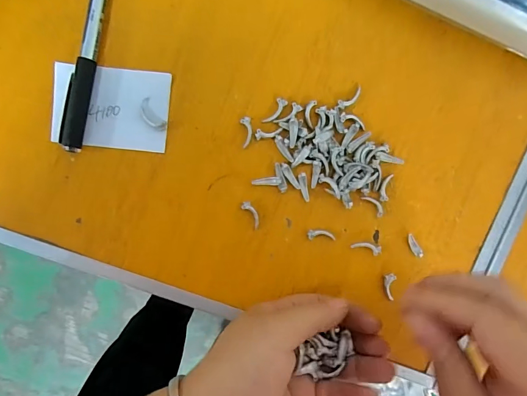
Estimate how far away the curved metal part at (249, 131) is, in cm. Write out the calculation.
Endpoints: (243, 116), (247, 146)
True size ≈ 2.0 cm
Apparent size = √((247 − 243)² + (146 − 116)²) = 30 px
Focal length ≈ 360 px
Depth = focal length × true size / apparent size = 360 × 2.0 / 30 = 24.0 cm
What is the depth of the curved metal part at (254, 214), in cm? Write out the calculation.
Endpoints: (241, 203), (258, 227)
True size ≈ 2.1 cm
Apparent size = √((258 − 241)² + (227 − 203)²) = 29 px
Depth = focal length × true size / apparent size = 360 × 2.1 / 29 = 26.1 cm
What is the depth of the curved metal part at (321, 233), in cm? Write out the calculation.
Endpoints: (307, 235), (334, 236)
True size ≈ 2.0 cm
Apparent size = √((334 − 307)² + (236 − 235)²) = 27 px
Depth = focal length × true size / apparent size = 360 × 2.0 / 27 = 26.7 cm
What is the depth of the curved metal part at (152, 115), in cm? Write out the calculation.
Endpoints: (142, 99), (164, 130)
True size ≈ 2.5 cm
Apparent size = √((164 − 142)² + (130 − 99)²) = 38 px
Depth = focal length × true size / apparent size = 360 × 2.5 / 38 = 23.7 cm
